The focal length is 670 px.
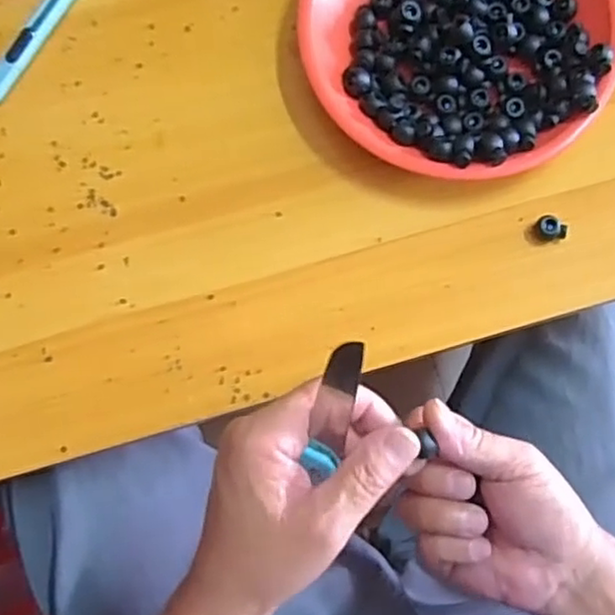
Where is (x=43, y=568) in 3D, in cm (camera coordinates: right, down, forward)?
(-17.4, 17.7, 46.5)

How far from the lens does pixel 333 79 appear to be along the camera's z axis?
1.412 feet

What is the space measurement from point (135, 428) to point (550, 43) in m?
0.353

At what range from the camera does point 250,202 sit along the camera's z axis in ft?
1.445

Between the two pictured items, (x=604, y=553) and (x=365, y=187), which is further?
(x=365, y=187)

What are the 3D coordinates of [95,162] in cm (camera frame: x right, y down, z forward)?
(-13.0, -8.9, 46.0)

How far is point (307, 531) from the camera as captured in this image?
0.291m

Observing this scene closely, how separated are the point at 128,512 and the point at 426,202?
0.947 ft

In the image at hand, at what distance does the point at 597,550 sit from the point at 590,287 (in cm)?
16.5

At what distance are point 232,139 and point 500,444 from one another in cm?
26.0

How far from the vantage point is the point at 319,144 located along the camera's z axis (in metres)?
0.446

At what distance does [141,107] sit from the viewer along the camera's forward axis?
0.467 metres

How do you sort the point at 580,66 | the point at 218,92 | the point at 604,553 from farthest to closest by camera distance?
the point at 218,92 → the point at 580,66 → the point at 604,553

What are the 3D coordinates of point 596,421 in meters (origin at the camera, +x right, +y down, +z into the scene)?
(0.225, 0.088, 0.488)

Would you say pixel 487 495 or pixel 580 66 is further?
pixel 580 66

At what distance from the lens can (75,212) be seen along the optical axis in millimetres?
452

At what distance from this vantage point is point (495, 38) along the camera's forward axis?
0.430 metres

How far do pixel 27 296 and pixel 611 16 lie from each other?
15.75 inches

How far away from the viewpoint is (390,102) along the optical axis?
16.71 inches

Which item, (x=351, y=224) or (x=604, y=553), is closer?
(x=604, y=553)

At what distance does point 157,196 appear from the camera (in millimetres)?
449

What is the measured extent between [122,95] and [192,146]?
0.189 feet

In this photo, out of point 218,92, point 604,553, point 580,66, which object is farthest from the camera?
point 218,92
